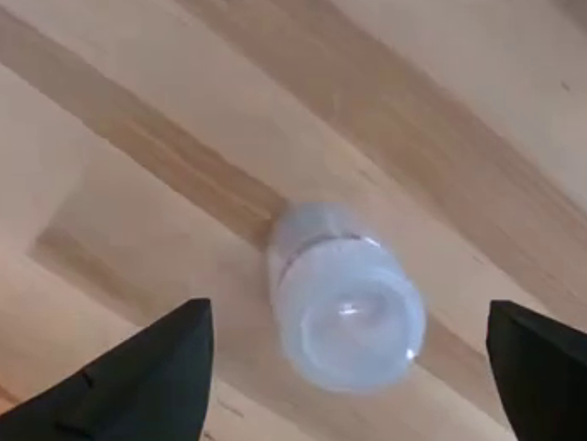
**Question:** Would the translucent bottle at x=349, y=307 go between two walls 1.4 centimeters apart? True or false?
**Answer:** false

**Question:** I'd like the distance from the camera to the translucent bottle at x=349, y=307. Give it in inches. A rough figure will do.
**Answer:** approximately 5 inches

